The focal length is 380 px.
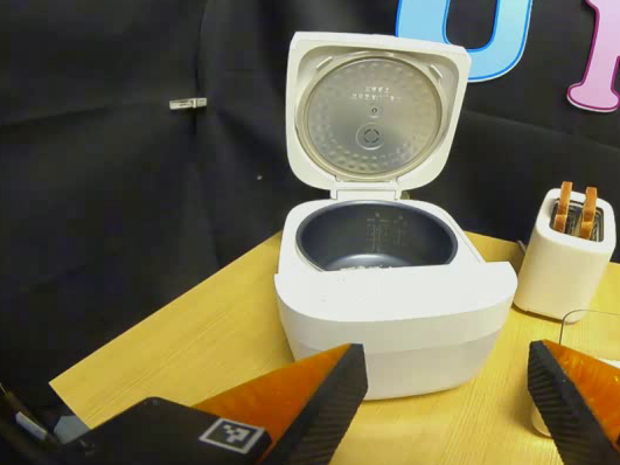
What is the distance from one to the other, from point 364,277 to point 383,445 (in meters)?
0.22

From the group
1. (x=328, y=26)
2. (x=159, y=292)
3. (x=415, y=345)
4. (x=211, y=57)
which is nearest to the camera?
(x=415, y=345)

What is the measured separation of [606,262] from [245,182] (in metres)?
0.85

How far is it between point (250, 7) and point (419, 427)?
0.99 m

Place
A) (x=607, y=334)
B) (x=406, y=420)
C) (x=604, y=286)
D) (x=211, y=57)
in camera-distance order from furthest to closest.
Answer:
(x=211, y=57), (x=604, y=286), (x=607, y=334), (x=406, y=420)

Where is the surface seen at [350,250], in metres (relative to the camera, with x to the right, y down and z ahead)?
(0.060, 0.031, 0.557)

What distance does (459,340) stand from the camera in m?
0.30

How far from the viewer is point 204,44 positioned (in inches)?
32.27

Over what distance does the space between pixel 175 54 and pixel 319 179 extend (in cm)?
59.4

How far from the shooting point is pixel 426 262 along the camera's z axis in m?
0.51

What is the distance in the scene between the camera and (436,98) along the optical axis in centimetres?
44.3

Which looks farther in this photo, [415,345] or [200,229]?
[200,229]

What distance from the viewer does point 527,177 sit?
0.66m

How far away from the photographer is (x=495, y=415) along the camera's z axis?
349 mm

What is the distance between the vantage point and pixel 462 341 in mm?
307

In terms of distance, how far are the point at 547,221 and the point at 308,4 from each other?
2.361 feet

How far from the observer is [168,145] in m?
0.88

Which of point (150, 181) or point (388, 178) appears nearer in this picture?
point (388, 178)

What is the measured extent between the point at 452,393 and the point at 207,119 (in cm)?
87.0

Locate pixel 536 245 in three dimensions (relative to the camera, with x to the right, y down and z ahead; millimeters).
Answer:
(304, 29, 442)

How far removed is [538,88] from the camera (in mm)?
566

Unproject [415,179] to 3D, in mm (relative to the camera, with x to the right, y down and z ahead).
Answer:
(153, -88, 525)

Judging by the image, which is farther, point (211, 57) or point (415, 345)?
point (211, 57)
